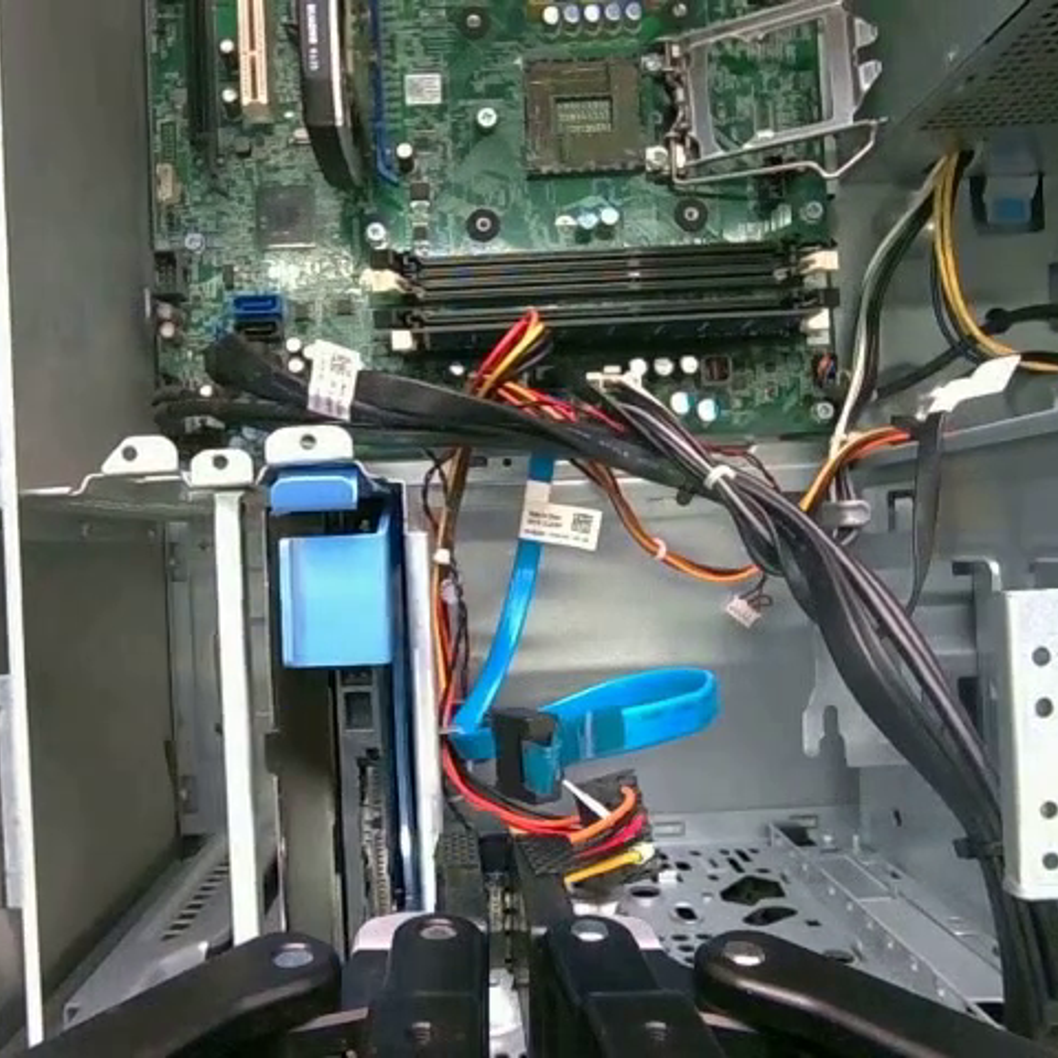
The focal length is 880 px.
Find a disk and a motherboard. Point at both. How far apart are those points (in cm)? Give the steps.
Disk: at (338, 596), depth: about 17.5 cm
Motherboard: at (624, 135), depth: about 31.2 cm
Gap in the image plane: about 17.8 cm
Depth gap = 31.2 - 17.5 = 13.7 cm
Total distance = sqrt(gap in the image plane^2 + depth gap^2) = sqrt(17.8^2 + 13.7^2) = 22.5 cm
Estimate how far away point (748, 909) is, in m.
0.266
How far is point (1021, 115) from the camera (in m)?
0.274
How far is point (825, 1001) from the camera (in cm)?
10.1
